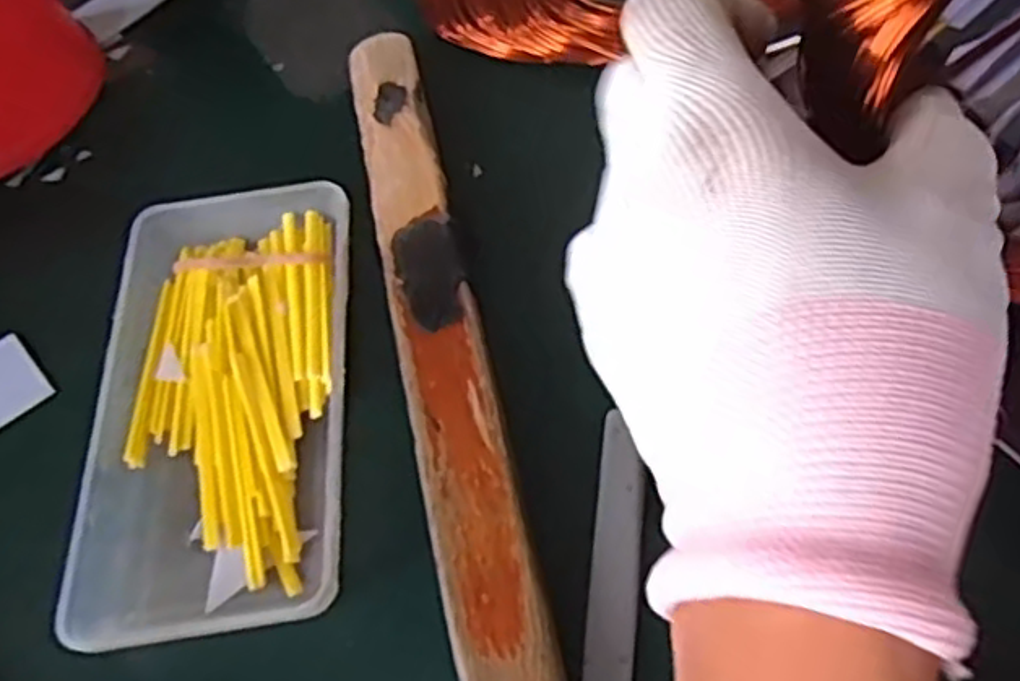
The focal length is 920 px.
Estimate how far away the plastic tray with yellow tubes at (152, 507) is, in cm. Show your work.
Opposite edges: (214, 196), (199, 639)
Actual size ~ 14.8 cm
Size in pixels = sqrt((214 - 199)**2 + (639 - 196)**2) = 443 px
Depth = focal length * actual size / size in pixels = 920 * 14.8 / 443 = 30.7 cm
